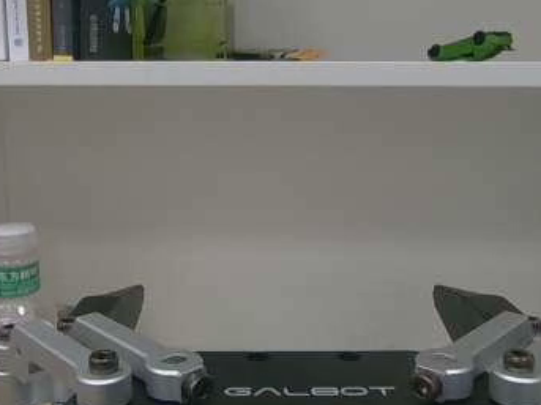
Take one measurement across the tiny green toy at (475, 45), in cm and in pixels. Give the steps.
Physical size ~ 7.7 cm
Opposite edges: (431, 45), (511, 45)
Size in the image = 511 - 431 = 80 px
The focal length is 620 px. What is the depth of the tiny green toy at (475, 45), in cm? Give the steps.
Distance from the camera = focal length * physical size / size in the image = 620 * 7.7 / 80 = 59.7 cm
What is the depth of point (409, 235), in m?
0.73
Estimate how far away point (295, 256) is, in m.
0.74
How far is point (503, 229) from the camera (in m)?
0.72
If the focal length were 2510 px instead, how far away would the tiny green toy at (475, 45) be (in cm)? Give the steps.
Distance from the camera = focal length * physical size / size in the image = 2510 * 7.7 / 80 = 241.6 cm
